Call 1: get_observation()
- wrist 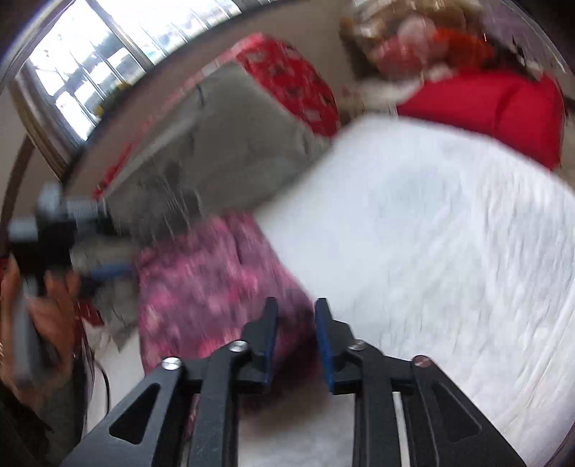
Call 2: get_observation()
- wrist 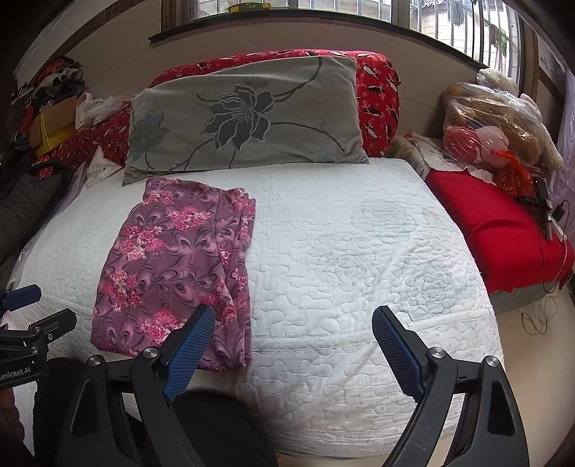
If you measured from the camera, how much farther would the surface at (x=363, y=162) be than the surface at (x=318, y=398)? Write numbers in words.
Thirteen inches.
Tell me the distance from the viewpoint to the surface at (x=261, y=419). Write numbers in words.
Seven inches.
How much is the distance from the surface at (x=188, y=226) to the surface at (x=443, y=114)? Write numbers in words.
Forty-six inches.
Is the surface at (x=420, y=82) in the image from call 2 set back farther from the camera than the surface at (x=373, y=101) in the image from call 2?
Yes.
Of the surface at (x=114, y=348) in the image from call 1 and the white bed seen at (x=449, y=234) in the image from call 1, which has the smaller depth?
The white bed seen at (x=449, y=234) in the image from call 1.
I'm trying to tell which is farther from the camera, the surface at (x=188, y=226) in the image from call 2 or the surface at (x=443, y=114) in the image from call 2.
The surface at (x=443, y=114) in the image from call 2.
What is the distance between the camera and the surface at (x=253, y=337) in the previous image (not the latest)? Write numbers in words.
Three inches.
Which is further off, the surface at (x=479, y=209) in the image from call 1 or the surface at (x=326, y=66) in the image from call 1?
The surface at (x=326, y=66) in the image from call 1.
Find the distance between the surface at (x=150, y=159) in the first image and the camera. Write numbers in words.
Thirteen inches.
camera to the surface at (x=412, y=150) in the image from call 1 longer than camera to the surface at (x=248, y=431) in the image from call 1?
Yes.
